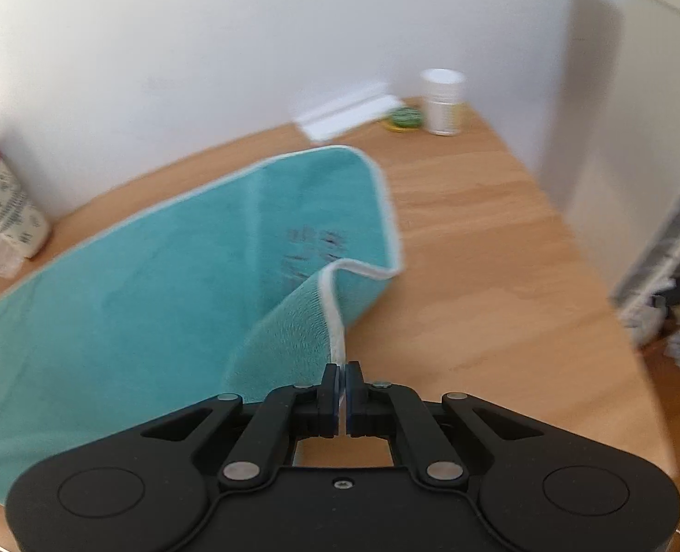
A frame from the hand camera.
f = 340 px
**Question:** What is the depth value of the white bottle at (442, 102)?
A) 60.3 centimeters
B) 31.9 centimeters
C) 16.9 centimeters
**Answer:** B

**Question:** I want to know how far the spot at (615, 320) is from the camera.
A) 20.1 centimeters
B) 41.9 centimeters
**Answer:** A

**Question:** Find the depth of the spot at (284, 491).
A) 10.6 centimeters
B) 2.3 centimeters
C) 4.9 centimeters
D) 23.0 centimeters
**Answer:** C

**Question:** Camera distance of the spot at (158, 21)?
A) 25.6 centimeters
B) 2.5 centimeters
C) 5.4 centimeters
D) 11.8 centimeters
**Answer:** A

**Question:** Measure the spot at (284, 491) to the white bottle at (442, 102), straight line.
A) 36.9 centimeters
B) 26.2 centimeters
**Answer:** A

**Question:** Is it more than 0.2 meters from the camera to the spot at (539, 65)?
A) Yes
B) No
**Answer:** A

